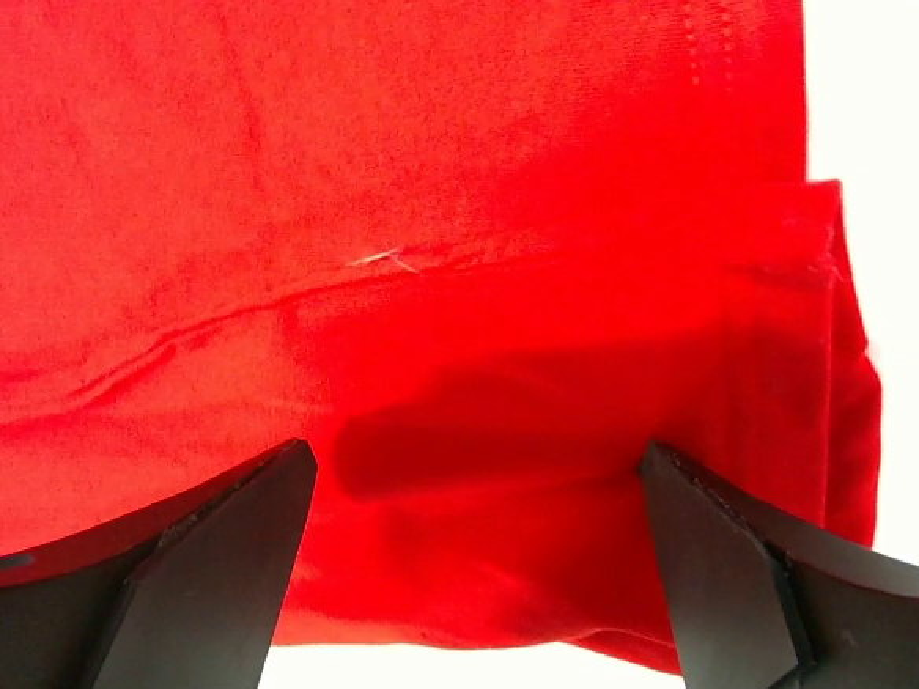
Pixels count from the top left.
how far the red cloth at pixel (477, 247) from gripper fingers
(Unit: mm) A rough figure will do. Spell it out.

Forty-nine millimetres.

